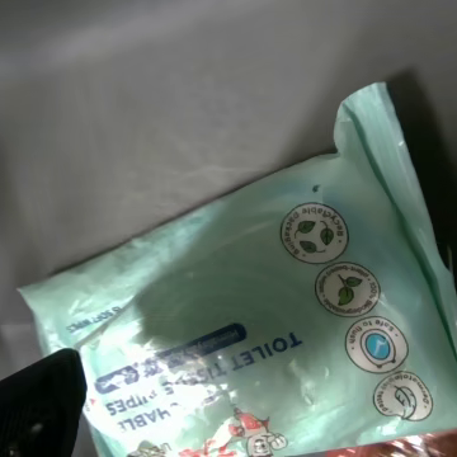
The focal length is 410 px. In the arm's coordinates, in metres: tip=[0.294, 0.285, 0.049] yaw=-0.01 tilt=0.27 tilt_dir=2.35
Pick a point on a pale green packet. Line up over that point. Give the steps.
Pale green packet: pixel (262, 325)
Where the gripper would land: (278, 360)
Error right in the image ≈ -0.004 m
Error up in the image ≈ 0.008 m
Image right, in the arm's axes = (cos(yaw), sin(yaw)) = (cos(-0.01), sin(-0.01)) = (1.000, -0.010)
Image up, in the arm's axes = (-sin(yaw), cos(yaw)) = (0.010, 1.000)
Move = error right × image right + error up × image up = -0.004 × (1.000, -0.010) + 0.008 × (0.010, 1.000) = (-0.004, 0.008) m
New position = tip + move = (0.294, 0.285) + (-0.004, 0.008) = (0.290, 0.293) m
Length of the move = √((-0.004)² + 0.008²) = 0.009 m
Lined up already (within 0.02 m)? 0.009 < 0.02, so yes
